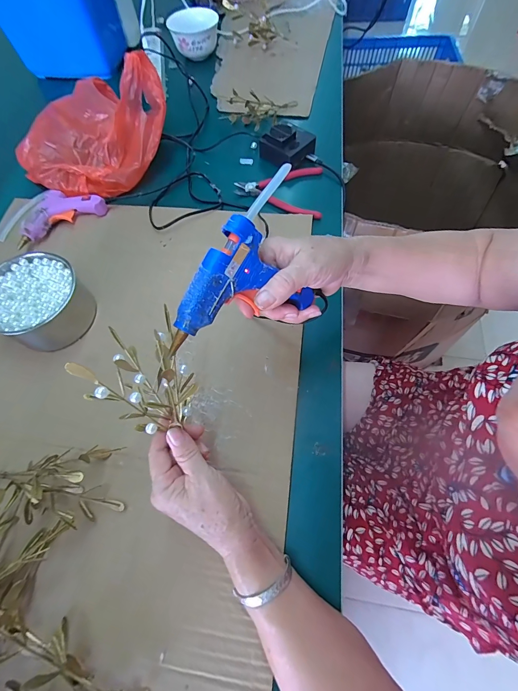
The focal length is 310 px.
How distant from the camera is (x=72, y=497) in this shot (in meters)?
0.333

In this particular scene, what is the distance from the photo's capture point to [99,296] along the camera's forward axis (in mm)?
452

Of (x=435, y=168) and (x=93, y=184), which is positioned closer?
(x=93, y=184)

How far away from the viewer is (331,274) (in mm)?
274

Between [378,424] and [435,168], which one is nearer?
[378,424]

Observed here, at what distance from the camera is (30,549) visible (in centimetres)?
28.4

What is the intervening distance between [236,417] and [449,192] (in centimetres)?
96.5

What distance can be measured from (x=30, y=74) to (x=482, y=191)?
119.0 cm

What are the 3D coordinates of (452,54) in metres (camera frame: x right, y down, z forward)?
(0.864, -1.300, 1.389)

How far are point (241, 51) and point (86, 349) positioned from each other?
811 millimetres

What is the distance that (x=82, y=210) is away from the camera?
1.672 ft

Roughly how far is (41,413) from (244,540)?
0.300 metres

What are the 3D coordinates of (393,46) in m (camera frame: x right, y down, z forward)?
(0.605, -1.345, 1.401)

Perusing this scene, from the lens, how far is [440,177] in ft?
2.978

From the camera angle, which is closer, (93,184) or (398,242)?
(398,242)

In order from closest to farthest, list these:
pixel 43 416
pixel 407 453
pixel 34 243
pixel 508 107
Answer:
pixel 43 416 < pixel 407 453 < pixel 34 243 < pixel 508 107

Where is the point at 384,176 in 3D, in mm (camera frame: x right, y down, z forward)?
(387, -522, 962)

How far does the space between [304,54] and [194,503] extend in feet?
3.123

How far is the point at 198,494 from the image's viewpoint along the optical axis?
0.267 metres

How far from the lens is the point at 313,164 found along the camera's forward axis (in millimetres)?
551

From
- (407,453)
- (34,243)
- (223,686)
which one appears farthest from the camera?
(34,243)

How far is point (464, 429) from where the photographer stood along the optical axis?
284 mm

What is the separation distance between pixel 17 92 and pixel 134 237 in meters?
0.650
